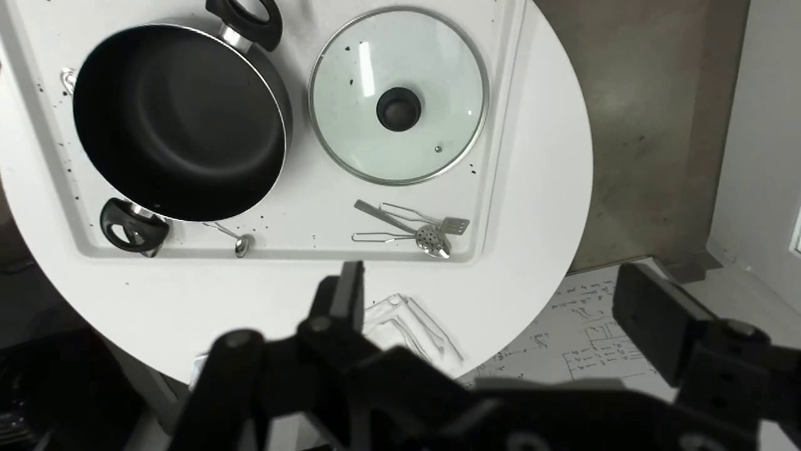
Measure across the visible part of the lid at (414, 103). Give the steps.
Physical span ≈ 24.5 cm
Edge pixels: (319, 56), (477, 135)
Span in pixels = √((477 − 319)² + (135 − 56)²) = 177 px
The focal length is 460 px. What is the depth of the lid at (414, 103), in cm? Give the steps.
Distance from the camera = focal length × physical span ÷ span in pixels = 460 × 24.5 ÷ 177 = 63.7 cm
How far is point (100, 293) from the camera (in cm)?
79.2
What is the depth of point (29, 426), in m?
1.178
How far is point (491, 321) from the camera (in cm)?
81.0
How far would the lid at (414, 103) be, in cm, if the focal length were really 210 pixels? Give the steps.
Distance from the camera = focal length × physical span ÷ span in pixels = 210 × 24.5 ÷ 177 = 29.1 cm
